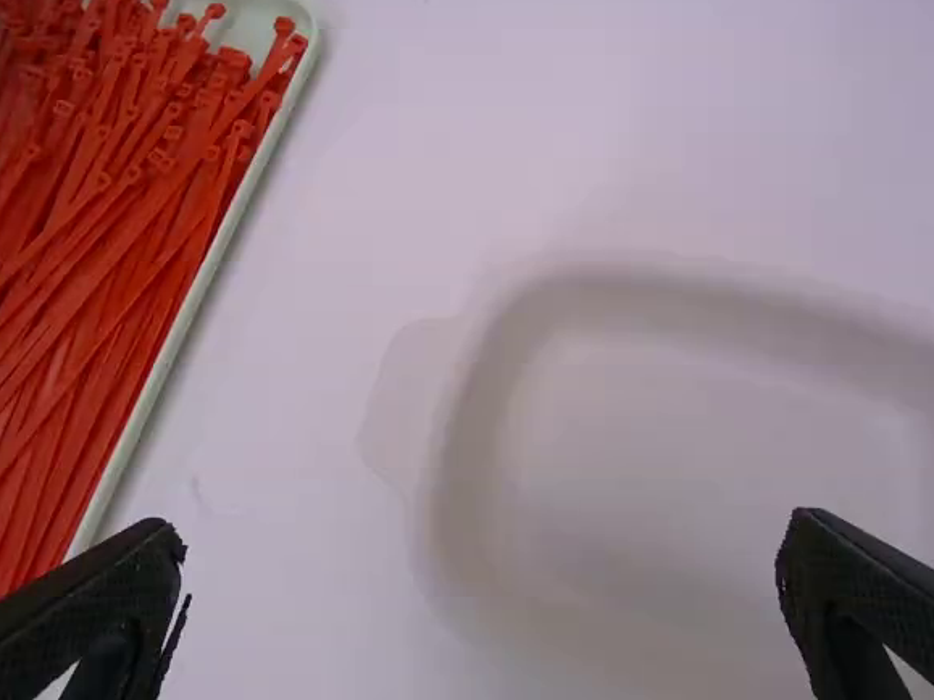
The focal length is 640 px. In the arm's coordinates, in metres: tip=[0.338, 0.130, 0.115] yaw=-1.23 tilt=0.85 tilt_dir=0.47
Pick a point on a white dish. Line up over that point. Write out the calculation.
White dish: at (696, 442)
Where the gripper would land: (544, 566)
Offset right in the image: about 0.059 m
Offset up in the image: about 0.043 m
Image right, in the arm's axes = (cos(yaw), sin(yaw)) = (cos(-1.23), sin(-1.23)) = (0.334, -0.942)
Image up, in the arm's axes = (-sin(yaw), cos(yaw)) = (0.942, 0.334)
Move = offset right * image right + offset up * image up = 0.059 * (0.334, -0.942) + 0.043 * (0.942, 0.334) = (0.060, -0.041) m
Goal = tip + move = (0.338, 0.130) + (0.060, -0.041) = (0.398, 0.089) m
Length of the move = sqrt(0.060^2 + (-0.041)^2) = 0.073 m
Already lined up (within 0.02 m)? 0.073 >= 0.02, so no
